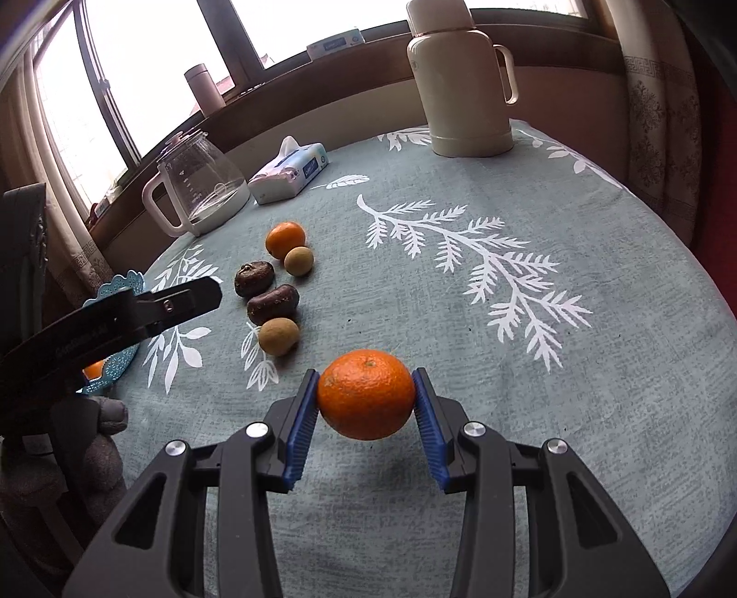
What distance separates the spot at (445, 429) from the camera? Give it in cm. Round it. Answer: Approx. 8 cm
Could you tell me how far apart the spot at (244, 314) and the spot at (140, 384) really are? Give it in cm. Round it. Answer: Approx. 16 cm
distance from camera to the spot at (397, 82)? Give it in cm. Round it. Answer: Approx. 48 cm
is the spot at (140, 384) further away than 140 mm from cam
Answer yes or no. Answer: Yes
